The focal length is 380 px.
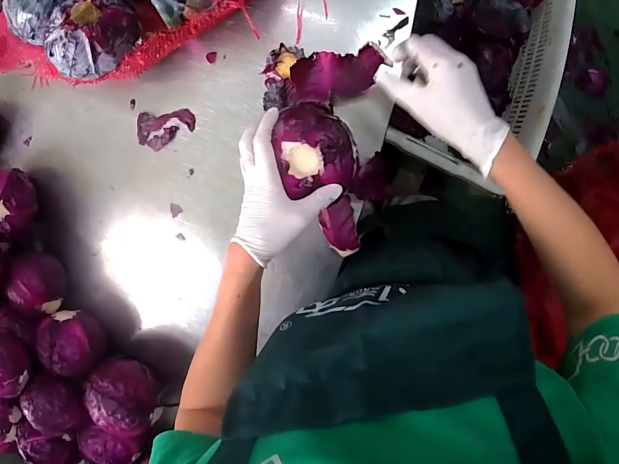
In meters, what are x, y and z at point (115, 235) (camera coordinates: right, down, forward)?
(-0.285, 0.011, 0.508)

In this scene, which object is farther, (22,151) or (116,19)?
(22,151)

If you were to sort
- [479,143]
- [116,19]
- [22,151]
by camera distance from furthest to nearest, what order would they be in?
[22,151]
[116,19]
[479,143]

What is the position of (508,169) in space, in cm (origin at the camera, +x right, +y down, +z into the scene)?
(18.7, -5.0, 31.0)

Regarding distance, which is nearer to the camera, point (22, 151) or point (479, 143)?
point (479, 143)

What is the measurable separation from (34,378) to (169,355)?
0.221 m

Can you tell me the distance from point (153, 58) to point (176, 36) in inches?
1.77

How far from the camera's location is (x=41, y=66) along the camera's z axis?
411 millimetres

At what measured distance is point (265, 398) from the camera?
0.262m

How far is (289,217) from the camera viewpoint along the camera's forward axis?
35.1 cm

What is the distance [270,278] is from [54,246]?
37.4cm

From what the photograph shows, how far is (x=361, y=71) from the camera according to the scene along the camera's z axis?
414 millimetres

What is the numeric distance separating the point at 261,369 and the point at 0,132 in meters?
0.612

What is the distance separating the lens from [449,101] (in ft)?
0.990

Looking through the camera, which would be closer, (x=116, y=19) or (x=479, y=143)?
(x=479, y=143)

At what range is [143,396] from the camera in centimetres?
46.3

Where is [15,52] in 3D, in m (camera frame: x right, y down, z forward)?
(-0.452, -0.276, 0.406)

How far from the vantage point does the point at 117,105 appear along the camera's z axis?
466 millimetres

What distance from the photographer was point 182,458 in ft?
0.884

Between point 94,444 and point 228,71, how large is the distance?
0.591m

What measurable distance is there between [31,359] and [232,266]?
38.4 cm

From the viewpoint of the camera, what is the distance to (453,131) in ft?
1.018

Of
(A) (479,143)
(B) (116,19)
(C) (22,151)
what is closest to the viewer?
(A) (479,143)
